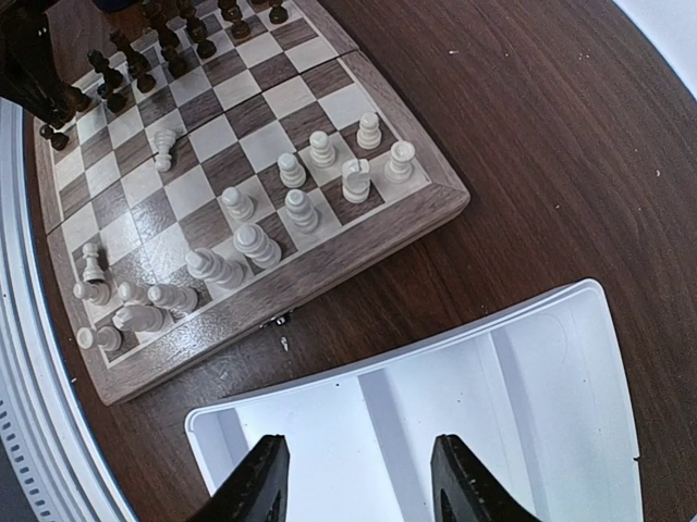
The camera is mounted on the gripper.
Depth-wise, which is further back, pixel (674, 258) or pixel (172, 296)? pixel (674, 258)
